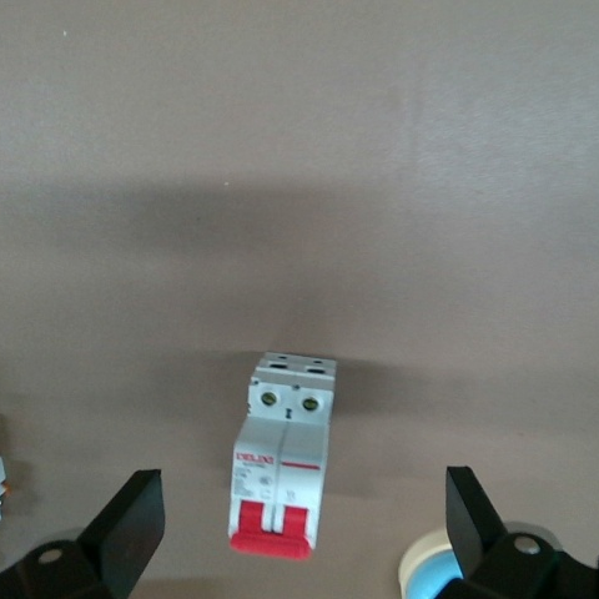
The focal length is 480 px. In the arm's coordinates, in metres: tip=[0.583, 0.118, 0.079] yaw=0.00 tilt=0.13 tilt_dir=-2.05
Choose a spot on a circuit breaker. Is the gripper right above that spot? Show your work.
Circuit breaker: at (283, 453)
Where the gripper would land: (316, 414)
Offset right in the image ~ -0.011 m
Offset up in the image ~ -0.006 m
Image right, in the arm's axes = (cos(yaw), sin(yaw)) = (cos(0.00), sin(0.00)) = (1.000, 0.000)
Image up, in the arm's axes = (-sin(yaw), cos(yaw)) = (0.000, 1.000)
Move = offset right * image right + offset up * image up = -0.011 * (1.000, 0.000) + (-0.006) * (0.000, 1.000) = (-0.011, -0.006) m
Goal = tip + move = (0.583, 0.118) + (-0.011, -0.006) = (0.572, 0.112) m
Distance to move = sqrt((-0.011)**2 + (-0.006)**2) = 0.013 m
Lined up (within 0.02 m)? 0.013 < 0.02, so yes
